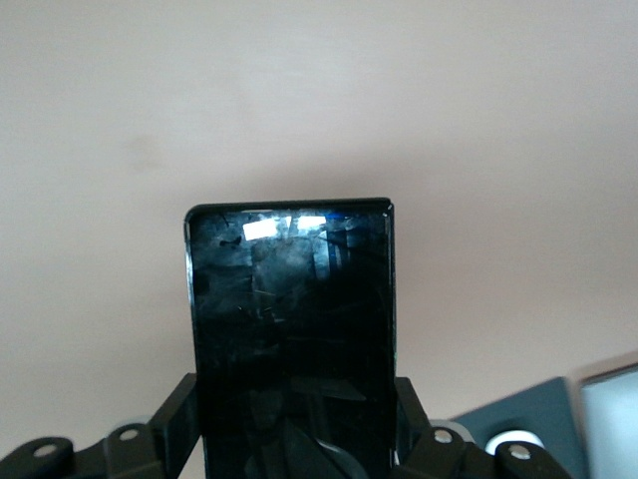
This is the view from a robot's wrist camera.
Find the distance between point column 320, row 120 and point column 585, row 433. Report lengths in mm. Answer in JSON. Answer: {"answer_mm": 461}
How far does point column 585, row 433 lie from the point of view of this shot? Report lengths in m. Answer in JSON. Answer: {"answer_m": 0.444}
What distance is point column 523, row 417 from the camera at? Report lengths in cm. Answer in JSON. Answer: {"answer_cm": 43.6}
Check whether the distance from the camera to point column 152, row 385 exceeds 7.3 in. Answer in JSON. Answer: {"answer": true}
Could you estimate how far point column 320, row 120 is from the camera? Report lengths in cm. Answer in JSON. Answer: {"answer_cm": 33.4}
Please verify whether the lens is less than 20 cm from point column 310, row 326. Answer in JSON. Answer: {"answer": true}
